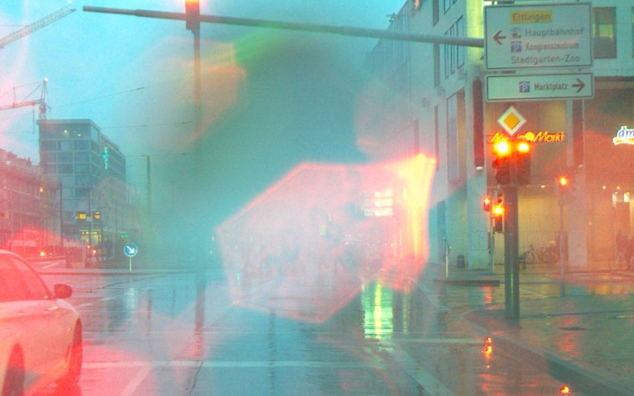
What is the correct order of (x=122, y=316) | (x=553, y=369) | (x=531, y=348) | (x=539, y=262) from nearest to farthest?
1. (x=553, y=369)
2. (x=531, y=348)
3. (x=122, y=316)
4. (x=539, y=262)

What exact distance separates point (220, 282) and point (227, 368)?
120 feet

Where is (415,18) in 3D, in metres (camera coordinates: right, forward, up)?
(1.88, 20.61, 3.28)

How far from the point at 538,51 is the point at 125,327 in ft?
106

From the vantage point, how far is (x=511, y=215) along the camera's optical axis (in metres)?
61.2

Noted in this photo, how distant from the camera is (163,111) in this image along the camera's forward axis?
49.1m

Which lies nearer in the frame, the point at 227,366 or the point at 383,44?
the point at 227,366

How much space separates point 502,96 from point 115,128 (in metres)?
31.1

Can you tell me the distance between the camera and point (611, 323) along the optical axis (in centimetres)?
2025

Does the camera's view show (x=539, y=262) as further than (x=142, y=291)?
Yes

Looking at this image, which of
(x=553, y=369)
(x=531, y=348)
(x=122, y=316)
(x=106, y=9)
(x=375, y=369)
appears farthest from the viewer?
(x=375, y=369)

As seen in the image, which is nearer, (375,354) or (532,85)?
(532,85)

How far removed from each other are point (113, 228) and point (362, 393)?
23343 millimetres

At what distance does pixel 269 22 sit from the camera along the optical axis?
2036cm

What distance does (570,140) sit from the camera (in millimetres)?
55339

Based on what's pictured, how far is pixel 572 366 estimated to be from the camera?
484 inches

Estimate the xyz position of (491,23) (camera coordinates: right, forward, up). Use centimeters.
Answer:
(334, 2055, 317)

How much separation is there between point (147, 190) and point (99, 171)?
2342 mm

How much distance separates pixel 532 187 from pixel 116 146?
82.1 ft

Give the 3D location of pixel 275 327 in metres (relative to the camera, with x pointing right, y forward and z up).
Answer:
(-2.61, 66.31, -7.73)

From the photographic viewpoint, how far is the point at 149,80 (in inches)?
1925

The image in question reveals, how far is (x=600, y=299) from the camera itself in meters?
20.2

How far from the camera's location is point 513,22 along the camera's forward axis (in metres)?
20.5
